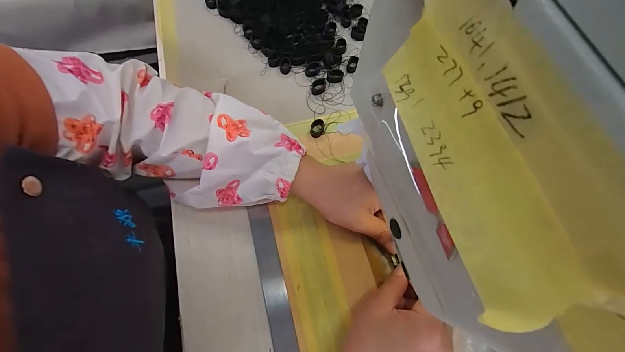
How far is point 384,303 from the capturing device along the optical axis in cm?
21.7

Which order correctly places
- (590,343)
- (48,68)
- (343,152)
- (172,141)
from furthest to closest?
(343,152)
(172,141)
(48,68)
(590,343)

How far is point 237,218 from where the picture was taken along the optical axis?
282 millimetres

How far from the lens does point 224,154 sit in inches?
8.85

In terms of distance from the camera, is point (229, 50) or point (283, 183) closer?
point (283, 183)

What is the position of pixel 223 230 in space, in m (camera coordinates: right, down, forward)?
(-0.094, 0.058, 0.277)

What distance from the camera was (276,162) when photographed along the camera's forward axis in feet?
0.78

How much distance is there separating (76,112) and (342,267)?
0.837ft

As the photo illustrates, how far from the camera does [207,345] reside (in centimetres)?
23.2

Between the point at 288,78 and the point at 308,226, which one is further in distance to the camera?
the point at 288,78

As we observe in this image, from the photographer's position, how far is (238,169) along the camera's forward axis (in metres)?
0.24

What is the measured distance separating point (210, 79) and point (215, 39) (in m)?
0.07

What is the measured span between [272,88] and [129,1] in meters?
0.43

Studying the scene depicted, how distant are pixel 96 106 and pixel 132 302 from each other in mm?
148

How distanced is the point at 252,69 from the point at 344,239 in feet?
0.80

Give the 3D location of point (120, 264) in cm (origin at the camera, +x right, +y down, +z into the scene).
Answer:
(-13.3, 6.1, 18.3)

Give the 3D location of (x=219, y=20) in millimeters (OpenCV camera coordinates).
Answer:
(-129, -215, 366)

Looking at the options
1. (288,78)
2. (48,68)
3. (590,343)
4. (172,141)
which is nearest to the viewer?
(590,343)

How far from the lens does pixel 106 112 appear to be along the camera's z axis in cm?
20.4

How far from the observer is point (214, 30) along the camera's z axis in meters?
0.36

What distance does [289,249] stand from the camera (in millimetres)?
265

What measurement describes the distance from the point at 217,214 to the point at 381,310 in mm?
183

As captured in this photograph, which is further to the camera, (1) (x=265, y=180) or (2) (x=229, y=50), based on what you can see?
(2) (x=229, y=50)
